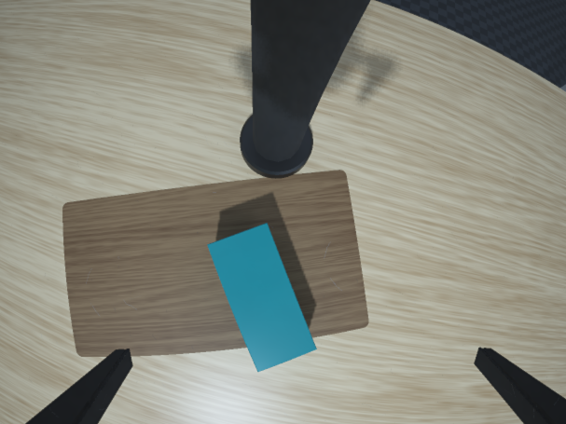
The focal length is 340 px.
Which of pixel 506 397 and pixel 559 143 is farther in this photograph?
pixel 559 143

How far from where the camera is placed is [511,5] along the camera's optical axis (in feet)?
4.763

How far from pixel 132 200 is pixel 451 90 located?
19.16 inches

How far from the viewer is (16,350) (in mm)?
352

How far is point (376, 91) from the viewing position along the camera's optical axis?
1.488 ft

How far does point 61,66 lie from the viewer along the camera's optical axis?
0.420 m

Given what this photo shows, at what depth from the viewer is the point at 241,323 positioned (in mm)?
324

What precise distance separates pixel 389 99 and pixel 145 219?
36.5cm

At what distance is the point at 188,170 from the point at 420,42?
0.410 m

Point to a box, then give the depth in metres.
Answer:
(261, 297), 0.330 metres

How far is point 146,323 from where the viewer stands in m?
0.379

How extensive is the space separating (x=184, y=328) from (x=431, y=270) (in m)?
0.320

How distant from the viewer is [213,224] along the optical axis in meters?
0.405

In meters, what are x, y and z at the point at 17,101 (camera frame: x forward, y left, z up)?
(0.406, 0.417, 0.168)

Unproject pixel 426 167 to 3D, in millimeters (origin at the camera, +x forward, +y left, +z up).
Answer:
(442, -197, 61)

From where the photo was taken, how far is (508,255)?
1.421 ft
